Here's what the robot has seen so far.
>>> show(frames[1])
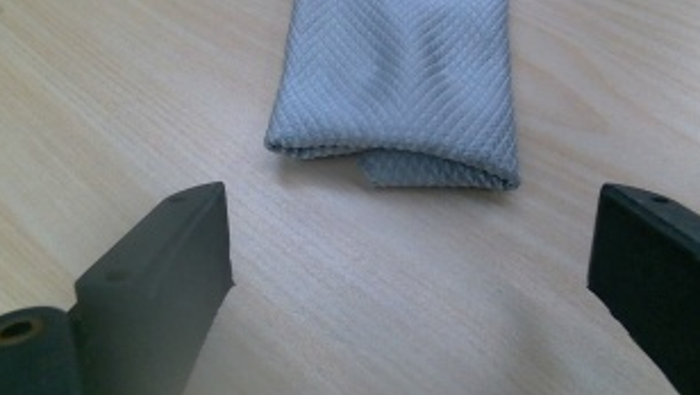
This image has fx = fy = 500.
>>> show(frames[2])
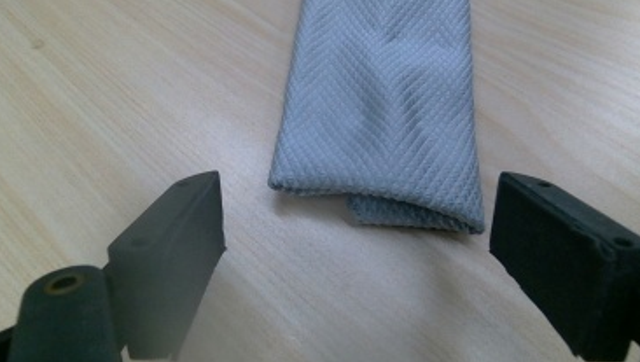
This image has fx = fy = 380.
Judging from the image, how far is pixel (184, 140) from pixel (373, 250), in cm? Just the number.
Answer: 8.2
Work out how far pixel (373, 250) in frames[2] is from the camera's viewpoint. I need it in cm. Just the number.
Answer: 12.6
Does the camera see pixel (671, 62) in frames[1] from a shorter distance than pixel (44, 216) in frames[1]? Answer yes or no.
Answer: no
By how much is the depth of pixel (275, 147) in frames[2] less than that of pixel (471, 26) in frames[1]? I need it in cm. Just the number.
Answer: 2.4
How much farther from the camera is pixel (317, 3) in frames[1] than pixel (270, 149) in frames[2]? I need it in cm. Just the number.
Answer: 2.7
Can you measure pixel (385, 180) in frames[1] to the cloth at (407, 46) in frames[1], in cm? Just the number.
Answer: 4.4
